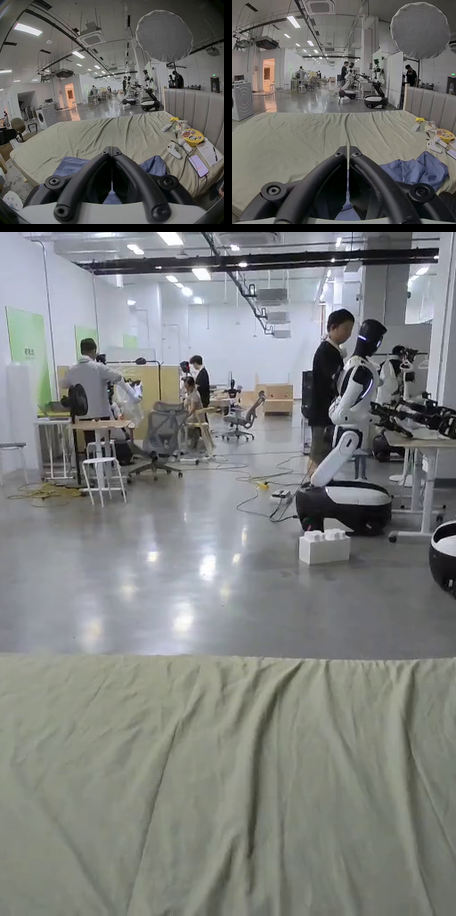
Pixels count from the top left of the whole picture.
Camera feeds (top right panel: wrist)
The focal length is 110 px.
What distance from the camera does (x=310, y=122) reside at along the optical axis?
0.98m

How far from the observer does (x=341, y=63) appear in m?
6.98

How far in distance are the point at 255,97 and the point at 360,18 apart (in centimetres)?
767.8

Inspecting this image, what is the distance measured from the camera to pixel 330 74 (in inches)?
278.34

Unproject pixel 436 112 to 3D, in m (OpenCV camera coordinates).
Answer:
(0.929, 0.032, 0.811)

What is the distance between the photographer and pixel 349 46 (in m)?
6.82

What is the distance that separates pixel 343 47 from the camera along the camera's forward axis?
7015 millimetres

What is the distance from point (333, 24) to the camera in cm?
573.3

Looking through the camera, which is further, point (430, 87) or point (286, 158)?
point (430, 87)

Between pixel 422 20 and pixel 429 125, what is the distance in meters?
1.21

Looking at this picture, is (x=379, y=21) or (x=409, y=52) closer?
(x=409, y=52)

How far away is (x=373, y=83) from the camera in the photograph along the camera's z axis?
2990 mm

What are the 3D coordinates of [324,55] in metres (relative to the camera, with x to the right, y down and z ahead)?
(-1.457, -4.014, 6.758)

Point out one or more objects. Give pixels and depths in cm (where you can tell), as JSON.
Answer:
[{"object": "bed", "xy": [288, 141], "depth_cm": 65.1}, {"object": "short-sleeved shirt", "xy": [418, 168], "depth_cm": 40.8}, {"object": "washing machine", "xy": [238, 100]}]

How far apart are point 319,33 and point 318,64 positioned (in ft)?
8.58

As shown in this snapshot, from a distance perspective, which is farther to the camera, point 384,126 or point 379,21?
point 379,21

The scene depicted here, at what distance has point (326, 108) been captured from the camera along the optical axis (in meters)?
3.19

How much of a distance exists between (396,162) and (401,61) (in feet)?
9.73
